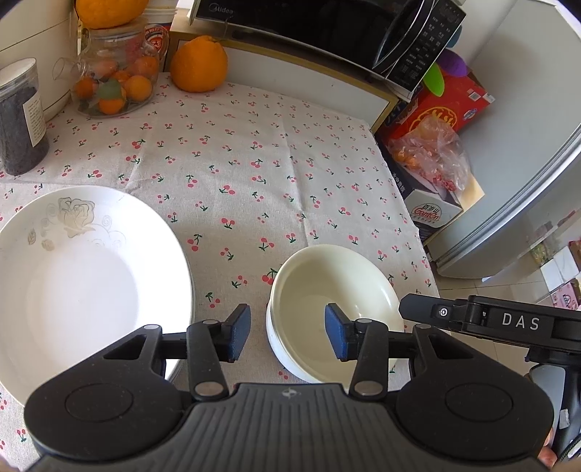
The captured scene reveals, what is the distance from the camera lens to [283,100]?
0.460 metres

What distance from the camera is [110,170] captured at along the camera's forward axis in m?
0.238

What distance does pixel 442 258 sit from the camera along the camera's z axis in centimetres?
82.1

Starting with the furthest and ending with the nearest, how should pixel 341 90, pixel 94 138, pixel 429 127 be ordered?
pixel 429 127, pixel 341 90, pixel 94 138

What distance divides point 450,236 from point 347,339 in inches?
34.26

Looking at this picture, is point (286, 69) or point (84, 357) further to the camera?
point (286, 69)

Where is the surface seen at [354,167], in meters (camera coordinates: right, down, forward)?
(0.109, -0.129, 0.421)

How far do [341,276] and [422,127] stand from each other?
0.666 metres

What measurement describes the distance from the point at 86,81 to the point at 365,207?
16.93 inches

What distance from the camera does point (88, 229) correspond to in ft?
0.570

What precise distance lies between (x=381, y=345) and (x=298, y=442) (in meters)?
0.048

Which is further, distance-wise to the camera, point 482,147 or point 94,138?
point 482,147

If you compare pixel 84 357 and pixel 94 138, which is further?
pixel 94 138

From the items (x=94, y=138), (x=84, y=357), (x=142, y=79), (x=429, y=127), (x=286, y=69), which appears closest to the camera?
(x=84, y=357)

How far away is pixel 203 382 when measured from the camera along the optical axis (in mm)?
61

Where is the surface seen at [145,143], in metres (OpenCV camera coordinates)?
(-0.171, -0.123, 0.276)

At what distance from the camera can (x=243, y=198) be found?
292 mm

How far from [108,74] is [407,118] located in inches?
28.50

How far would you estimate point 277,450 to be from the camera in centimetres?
4.1

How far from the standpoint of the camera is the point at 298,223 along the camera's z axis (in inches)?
11.86

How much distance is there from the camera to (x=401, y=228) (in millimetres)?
370

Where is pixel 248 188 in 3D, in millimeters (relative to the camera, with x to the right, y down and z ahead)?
(-45, -65, 301)

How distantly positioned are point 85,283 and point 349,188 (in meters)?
0.347
